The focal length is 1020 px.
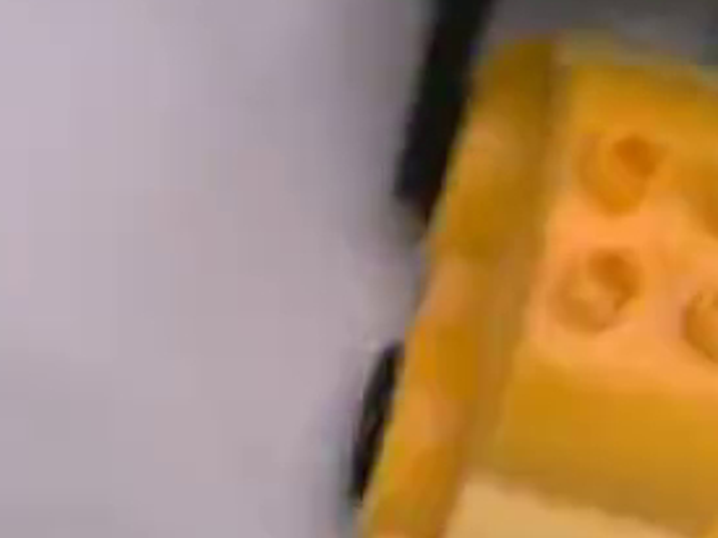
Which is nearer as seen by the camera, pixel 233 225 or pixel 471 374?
pixel 471 374

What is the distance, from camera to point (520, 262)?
141 millimetres

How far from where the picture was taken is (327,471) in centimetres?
17.8

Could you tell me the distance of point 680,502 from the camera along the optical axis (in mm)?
139

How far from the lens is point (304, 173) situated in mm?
193

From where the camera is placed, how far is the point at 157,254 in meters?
0.186

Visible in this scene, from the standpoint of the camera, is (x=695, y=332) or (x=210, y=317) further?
(x=210, y=317)

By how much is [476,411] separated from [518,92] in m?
0.049

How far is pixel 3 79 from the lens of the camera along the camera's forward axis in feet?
0.634

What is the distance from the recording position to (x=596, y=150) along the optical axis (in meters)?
0.136

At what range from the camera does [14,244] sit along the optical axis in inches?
7.25

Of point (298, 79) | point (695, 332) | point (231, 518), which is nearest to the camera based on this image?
point (695, 332)

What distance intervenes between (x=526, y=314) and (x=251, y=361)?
64 mm

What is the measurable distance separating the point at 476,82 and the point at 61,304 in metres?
0.082

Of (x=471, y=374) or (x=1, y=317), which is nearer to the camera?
(x=471, y=374)

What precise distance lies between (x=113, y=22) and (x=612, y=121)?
105mm

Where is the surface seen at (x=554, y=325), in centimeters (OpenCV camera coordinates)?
(2.5, 0.7, 13.3)

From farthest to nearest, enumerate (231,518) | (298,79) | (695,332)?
(298,79), (231,518), (695,332)

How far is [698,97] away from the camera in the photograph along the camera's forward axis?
14.1cm

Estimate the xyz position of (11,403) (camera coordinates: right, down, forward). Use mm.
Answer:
(-61, 24, 176)

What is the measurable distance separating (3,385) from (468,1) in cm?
10.2

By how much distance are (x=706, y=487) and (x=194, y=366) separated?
0.088 metres

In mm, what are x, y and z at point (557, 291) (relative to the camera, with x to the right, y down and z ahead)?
(25, 3, 133)
